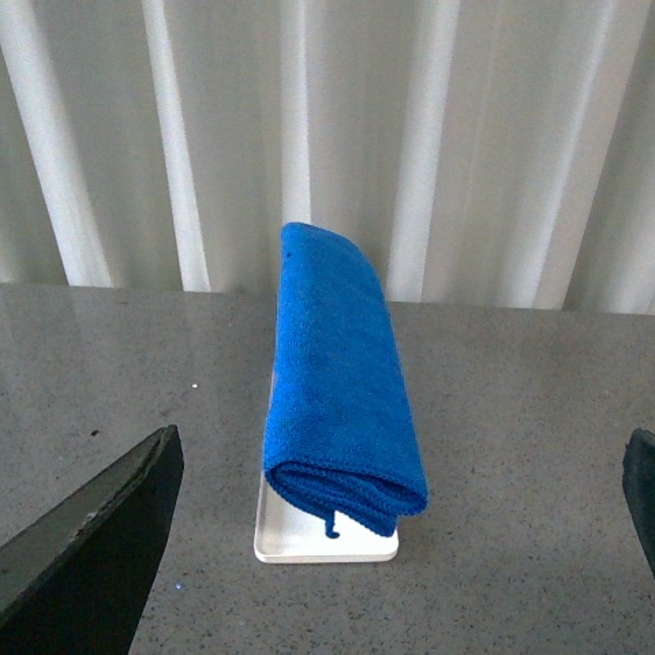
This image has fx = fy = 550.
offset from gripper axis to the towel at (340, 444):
1.3 cm left; 14.2 cm down.
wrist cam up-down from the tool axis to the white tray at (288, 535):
26.2 cm down.
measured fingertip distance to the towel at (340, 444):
21.7 cm.
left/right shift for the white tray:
5.3 cm left.
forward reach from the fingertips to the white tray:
19.9 cm.
